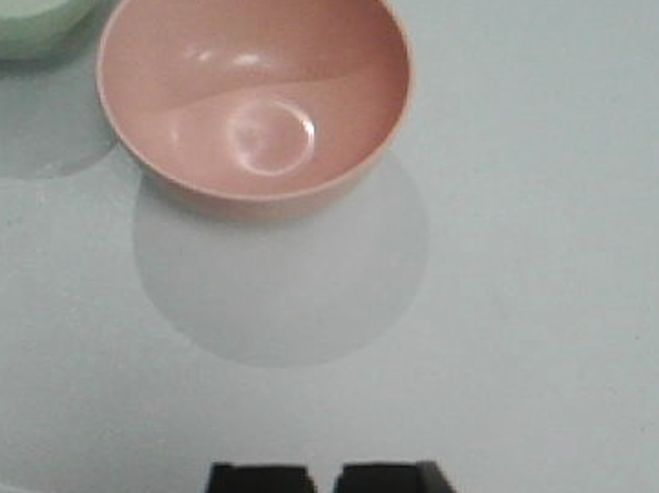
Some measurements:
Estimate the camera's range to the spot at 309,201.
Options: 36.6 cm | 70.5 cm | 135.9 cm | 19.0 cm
36.6 cm
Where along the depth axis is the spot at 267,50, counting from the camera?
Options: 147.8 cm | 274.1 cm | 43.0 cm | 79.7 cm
43.0 cm
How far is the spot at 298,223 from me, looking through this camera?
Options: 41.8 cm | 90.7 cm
41.8 cm
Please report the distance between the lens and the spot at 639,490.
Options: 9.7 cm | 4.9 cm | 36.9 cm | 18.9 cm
36.9 cm
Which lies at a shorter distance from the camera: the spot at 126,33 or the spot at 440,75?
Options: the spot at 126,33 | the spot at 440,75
the spot at 126,33
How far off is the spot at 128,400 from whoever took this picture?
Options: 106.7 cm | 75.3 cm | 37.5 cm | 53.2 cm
37.5 cm
